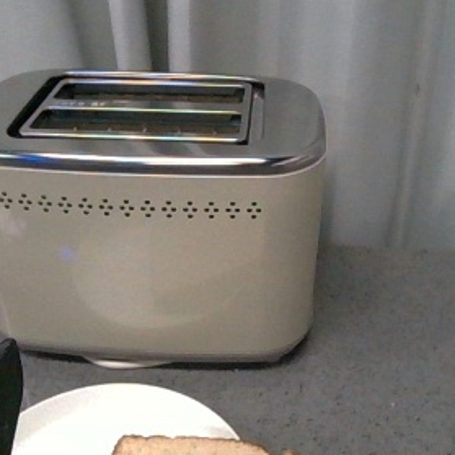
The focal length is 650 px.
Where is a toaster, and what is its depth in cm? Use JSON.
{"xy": [144, 204], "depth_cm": 41.0}
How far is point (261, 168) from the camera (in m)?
0.395
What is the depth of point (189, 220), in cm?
41.4
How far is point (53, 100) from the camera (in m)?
0.471
